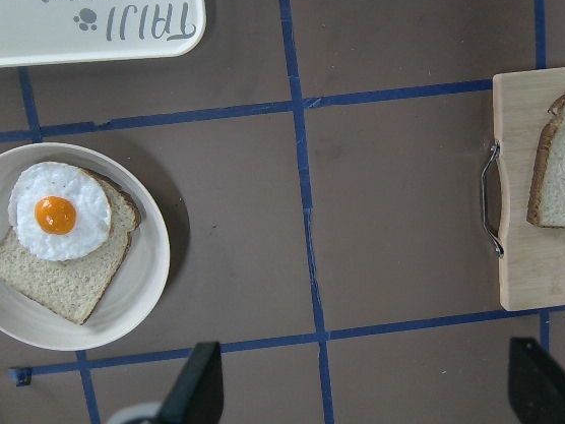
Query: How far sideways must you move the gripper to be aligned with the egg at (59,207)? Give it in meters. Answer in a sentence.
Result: The horizontal offset in the image from the tool tip to the egg at (59,207) is 0.253 m to the left.
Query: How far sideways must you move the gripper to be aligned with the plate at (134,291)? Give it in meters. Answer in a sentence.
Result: The horizontal offset in the image from the tool tip to the plate at (134,291) is 0.201 m to the left.
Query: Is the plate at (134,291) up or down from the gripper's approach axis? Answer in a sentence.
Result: For pointing at the plate at (134,291), the required vertical shift in the gripper's own frame is down.
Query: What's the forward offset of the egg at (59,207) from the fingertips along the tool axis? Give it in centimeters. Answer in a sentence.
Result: The fingertips would draw level with the egg at (59,207) after a forward move of 26.4 cm.
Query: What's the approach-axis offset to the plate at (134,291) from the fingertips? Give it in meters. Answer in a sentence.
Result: The along-axis distance from the fingertips to the plate at (134,291) works out to 0.294 m.
